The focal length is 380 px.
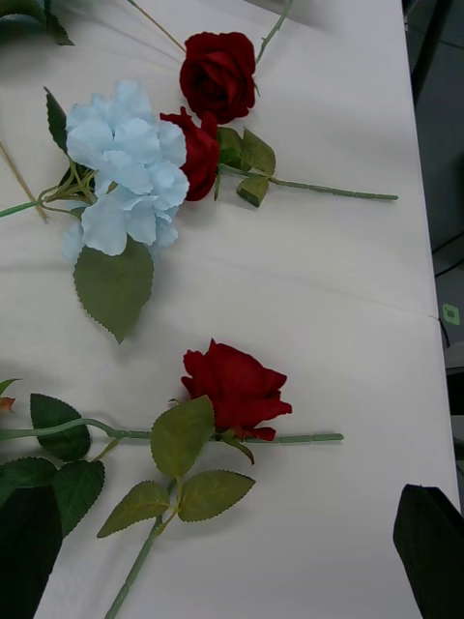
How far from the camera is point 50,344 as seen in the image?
0.305 meters

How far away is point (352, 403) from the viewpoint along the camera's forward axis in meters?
0.362

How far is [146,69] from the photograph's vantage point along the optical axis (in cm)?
44.7

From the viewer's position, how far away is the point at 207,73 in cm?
39.4

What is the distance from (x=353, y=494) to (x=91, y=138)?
0.352 meters

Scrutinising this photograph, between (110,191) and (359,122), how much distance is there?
1.375 ft

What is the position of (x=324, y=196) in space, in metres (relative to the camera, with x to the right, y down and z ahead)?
(0.112, -0.135, 0.452)

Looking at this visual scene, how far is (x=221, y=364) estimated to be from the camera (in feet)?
0.908

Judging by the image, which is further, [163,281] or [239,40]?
[239,40]

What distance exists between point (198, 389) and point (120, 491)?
0.098 m

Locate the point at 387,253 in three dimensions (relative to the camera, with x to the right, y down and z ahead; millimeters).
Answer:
(185, -66, 447)

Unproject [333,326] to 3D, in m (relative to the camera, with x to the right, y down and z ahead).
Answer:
(0.105, 0.017, 0.388)

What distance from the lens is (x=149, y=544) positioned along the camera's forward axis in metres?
0.267

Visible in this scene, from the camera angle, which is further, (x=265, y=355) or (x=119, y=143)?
(x=265, y=355)

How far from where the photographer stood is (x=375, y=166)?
19.65 inches

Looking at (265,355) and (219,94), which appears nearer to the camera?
(265,355)

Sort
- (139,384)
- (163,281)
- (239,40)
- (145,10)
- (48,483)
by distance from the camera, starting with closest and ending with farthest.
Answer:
(48,483), (139,384), (163,281), (239,40), (145,10)

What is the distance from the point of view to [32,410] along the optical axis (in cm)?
28.3

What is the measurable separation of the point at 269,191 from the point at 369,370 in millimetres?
224

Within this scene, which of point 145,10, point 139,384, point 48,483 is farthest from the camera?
point 145,10

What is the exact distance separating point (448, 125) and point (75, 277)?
2.175 m

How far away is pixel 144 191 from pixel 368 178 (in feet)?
1.142

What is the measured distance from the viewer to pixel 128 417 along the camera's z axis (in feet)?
0.989
